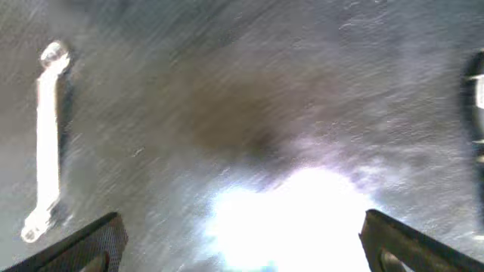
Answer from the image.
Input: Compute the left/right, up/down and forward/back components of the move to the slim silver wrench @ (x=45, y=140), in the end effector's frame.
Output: Left by 0.214 meters, then down by 0.044 meters, then forward by 0.146 meters
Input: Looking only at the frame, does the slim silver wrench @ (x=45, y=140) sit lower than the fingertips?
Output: No
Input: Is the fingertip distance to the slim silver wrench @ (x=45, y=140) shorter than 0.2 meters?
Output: No
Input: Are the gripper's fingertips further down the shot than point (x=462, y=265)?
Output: No
